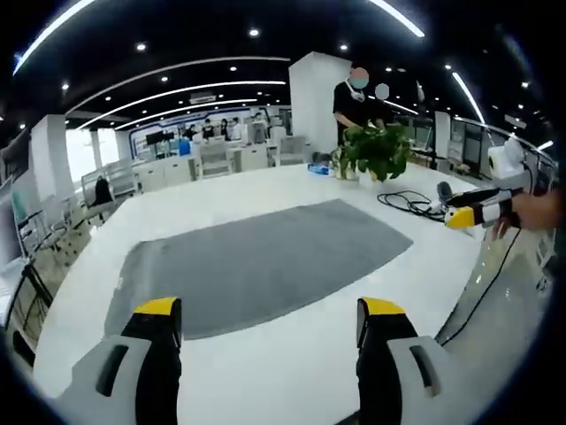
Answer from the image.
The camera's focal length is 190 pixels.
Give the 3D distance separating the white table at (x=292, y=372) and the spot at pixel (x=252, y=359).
2 inches.

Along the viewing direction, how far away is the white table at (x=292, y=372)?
7 inches.

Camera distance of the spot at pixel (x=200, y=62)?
105 inches.

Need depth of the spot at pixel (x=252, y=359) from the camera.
8 inches.

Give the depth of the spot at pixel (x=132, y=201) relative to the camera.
33 inches.

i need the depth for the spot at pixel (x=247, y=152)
106 inches.

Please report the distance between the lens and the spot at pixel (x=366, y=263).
14 inches.

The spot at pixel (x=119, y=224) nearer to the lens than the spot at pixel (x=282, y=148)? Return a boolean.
True

